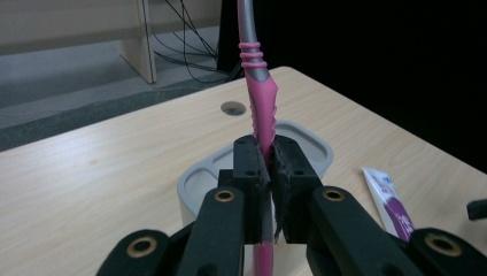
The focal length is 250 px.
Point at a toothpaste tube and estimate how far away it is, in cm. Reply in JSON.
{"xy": [394, 216], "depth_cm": 30.8}
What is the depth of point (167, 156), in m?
0.373
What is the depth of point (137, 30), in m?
1.535
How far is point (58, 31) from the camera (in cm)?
127.9
